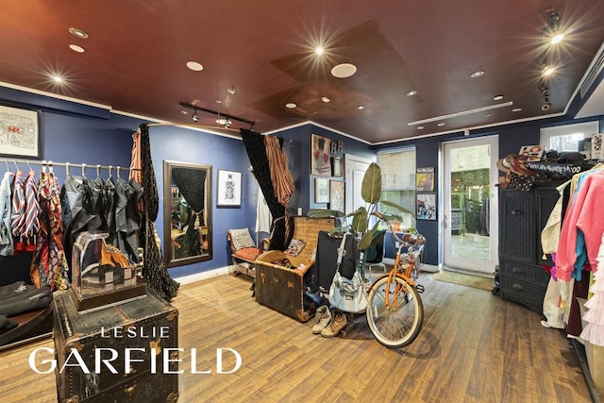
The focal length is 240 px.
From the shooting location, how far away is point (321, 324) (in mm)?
2543

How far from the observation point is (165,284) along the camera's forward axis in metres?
3.39

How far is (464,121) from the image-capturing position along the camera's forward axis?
12.7 ft

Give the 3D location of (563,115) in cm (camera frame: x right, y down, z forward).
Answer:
(379, -124, 348)

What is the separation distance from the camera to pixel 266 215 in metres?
4.46

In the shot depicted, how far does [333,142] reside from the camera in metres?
4.29

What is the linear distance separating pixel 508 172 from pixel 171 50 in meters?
4.14

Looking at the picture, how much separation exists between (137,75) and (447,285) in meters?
4.97

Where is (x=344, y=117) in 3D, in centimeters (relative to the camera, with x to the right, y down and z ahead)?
(66, -128, 368)

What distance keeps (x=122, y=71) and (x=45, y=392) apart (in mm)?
2700

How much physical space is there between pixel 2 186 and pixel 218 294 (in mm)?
2545

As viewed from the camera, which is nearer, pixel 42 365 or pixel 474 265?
pixel 42 365

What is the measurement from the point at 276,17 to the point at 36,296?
11.0 feet

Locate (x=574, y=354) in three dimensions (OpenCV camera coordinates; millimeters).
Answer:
(2363, 1327, 2088)

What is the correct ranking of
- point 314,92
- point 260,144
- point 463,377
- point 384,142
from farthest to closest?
1. point 384,142
2. point 260,144
3. point 314,92
4. point 463,377

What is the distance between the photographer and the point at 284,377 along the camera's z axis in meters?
1.87

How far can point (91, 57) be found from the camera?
2092 millimetres

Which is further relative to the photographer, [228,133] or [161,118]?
[228,133]

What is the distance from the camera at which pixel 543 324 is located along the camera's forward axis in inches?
102

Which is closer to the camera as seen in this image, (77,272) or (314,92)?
(77,272)

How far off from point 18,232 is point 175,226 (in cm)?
169

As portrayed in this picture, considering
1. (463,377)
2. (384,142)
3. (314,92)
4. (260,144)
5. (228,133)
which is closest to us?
(463,377)

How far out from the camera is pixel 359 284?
2.48 metres
